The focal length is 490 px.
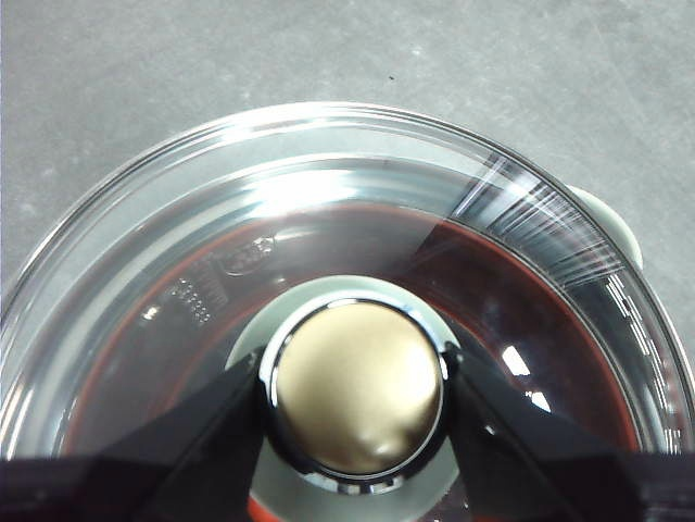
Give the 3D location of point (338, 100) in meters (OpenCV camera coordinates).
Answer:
(-0.014, -0.134, 0.409)

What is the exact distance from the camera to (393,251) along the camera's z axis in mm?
184

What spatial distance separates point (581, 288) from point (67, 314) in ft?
0.563

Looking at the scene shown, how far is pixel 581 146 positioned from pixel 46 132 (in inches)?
16.65

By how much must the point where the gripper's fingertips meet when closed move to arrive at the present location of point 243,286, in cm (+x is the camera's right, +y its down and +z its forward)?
(-4.0, -1.8, 4.6)

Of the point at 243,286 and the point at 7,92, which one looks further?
the point at 7,92

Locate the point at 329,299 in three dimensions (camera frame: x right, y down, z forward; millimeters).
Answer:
(-6, 9, 119)

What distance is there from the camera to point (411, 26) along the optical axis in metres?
0.452

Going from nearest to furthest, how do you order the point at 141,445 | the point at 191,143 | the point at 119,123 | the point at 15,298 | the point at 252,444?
the point at 141,445 → the point at 252,444 → the point at 15,298 → the point at 191,143 → the point at 119,123

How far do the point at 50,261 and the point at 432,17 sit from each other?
410 millimetres

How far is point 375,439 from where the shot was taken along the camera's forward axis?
107 millimetres

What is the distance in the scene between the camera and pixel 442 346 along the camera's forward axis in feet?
0.400

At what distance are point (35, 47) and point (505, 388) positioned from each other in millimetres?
491

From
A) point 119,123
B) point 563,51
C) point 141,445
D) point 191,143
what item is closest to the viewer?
point 141,445

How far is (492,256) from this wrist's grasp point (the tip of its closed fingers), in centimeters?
7.4

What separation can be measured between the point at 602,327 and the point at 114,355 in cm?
16.5

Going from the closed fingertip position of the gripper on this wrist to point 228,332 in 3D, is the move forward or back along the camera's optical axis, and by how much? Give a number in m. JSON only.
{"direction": "forward", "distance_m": 0.045}

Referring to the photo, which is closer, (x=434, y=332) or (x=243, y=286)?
(x=434, y=332)

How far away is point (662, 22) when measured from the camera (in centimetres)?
46.8

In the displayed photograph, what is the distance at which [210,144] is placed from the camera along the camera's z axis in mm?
176

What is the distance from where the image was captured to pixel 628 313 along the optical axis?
16.7cm

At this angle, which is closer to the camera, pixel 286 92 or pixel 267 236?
pixel 267 236

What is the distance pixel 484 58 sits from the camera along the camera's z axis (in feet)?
1.434

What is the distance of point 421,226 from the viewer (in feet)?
0.601

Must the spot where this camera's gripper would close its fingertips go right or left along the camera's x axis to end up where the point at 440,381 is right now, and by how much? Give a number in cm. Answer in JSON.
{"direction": "right", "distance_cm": 2.0}

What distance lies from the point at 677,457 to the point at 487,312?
12.4 cm

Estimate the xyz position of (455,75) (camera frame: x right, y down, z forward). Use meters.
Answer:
(0.086, -0.160, 0.426)
